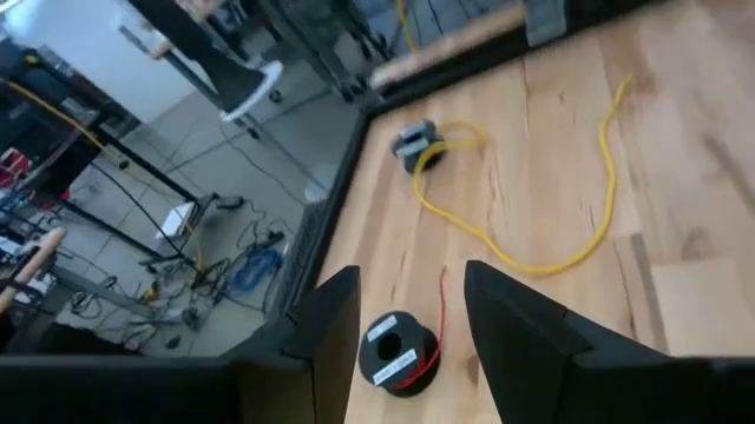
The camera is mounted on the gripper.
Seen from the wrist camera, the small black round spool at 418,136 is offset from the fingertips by 3.8 centimetres right.
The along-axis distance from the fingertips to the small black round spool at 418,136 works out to 42.1 centimetres.
